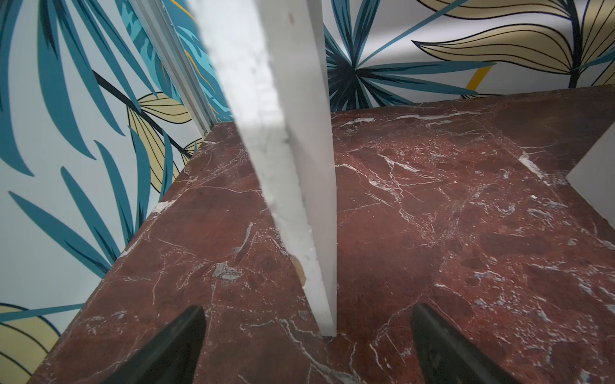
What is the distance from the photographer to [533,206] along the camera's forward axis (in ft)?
0.682

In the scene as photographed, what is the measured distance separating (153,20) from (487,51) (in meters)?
0.523

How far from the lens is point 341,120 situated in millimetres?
370

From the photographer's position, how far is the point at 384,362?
5.83 inches

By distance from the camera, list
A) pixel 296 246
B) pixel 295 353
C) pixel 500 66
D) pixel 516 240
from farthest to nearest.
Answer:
pixel 500 66 → pixel 516 240 → pixel 295 353 → pixel 296 246

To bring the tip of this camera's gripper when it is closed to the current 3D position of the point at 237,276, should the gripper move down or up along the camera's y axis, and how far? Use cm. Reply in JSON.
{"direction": "down", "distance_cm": 2.7}

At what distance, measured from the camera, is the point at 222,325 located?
18.0cm

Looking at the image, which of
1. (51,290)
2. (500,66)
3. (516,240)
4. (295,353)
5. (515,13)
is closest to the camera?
(295,353)

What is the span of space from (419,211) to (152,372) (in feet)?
0.759

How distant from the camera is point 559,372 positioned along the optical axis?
0.434ft

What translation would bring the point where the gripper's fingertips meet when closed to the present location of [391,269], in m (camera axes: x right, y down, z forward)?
(0.075, 0.014, 0.094)

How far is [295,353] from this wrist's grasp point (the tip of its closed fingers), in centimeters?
9.0

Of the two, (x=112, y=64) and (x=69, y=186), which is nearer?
(x=69, y=186)

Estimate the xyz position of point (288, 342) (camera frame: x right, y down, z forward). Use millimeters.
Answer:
(-14, 109, 165)

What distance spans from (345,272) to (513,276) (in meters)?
0.132

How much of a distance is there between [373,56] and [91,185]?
17.62 inches

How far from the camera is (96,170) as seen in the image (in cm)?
28.2

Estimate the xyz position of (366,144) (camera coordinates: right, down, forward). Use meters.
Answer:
(0.087, -0.063, 0.314)

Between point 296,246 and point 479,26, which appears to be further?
point 479,26

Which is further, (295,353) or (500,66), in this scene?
(500,66)

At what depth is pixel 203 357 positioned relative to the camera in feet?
0.546

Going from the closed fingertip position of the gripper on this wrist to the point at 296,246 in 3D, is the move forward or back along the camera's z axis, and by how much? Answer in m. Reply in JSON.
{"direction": "back", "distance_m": 0.018}

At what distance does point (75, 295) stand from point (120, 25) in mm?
349

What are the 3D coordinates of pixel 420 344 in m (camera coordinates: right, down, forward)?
(0.043, 0.054, 0.081)

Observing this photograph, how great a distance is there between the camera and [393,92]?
0.389 m

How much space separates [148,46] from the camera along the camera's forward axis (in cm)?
35.8

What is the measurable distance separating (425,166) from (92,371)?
0.372 meters
